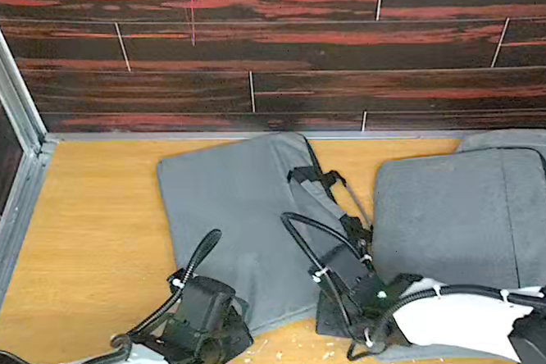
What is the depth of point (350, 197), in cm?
112.2
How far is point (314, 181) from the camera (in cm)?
110.9
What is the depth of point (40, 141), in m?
1.236
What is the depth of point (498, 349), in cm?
57.2
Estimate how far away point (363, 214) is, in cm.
108.9
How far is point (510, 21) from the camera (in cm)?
103.6
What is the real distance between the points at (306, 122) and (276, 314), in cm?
44.3
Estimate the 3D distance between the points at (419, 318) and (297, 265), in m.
0.374
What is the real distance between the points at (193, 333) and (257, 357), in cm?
22.9
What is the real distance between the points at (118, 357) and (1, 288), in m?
0.525
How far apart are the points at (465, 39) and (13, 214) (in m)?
0.904
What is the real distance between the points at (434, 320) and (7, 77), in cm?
89.3
